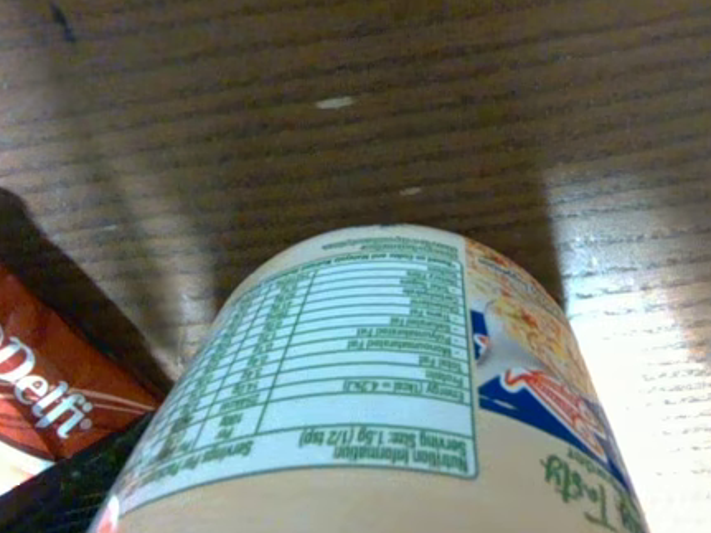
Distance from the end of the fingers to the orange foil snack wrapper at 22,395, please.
6.5 centimetres
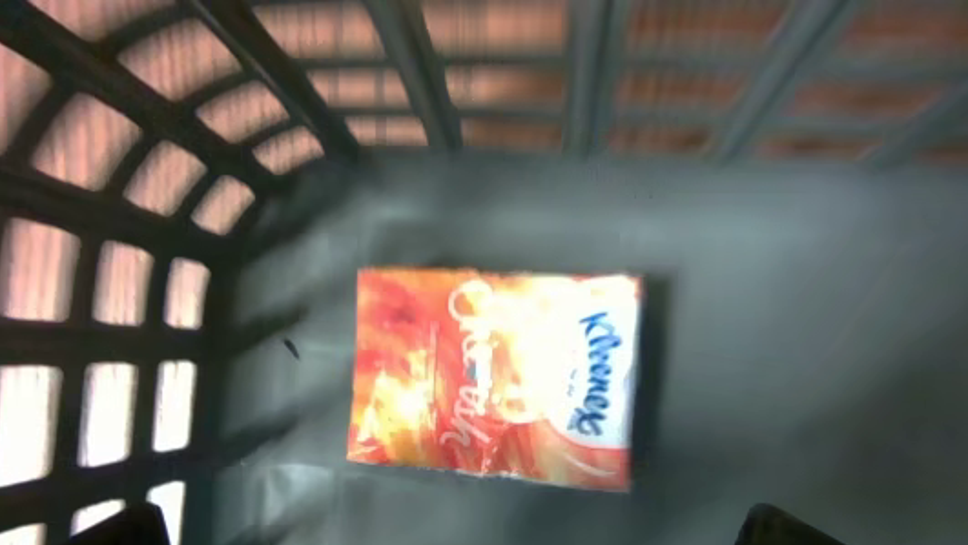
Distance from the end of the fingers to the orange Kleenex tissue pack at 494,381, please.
6.0 centimetres
